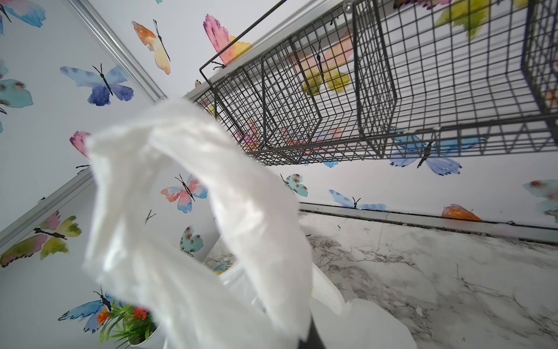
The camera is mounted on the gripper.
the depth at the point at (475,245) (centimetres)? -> It's 33.0 cm away.
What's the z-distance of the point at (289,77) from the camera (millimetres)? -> I'd say 340 mm.
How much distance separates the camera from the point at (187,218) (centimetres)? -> 67.2 cm from the camera.
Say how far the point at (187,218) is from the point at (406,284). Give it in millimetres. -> roughly 636 mm
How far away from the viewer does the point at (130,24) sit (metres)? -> Approximately 0.456 m.
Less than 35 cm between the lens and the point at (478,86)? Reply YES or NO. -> YES
